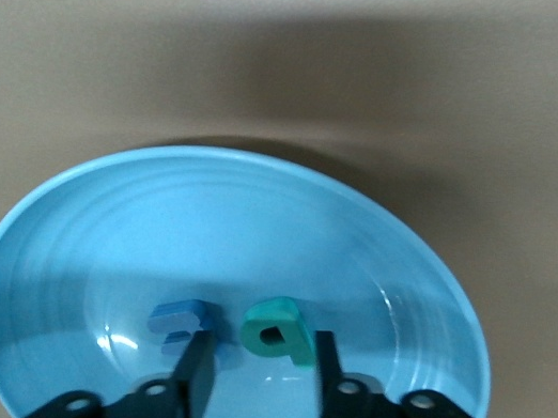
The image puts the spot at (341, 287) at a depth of 15.2 centimetres.
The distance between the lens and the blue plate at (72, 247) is 15.2 centimetres.
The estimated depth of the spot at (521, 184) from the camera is 13.7 centimetres.
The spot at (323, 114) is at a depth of 13.5 centimetres.
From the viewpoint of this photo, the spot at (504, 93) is 12.6 centimetres away.
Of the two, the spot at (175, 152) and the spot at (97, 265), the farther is the spot at (97, 265).
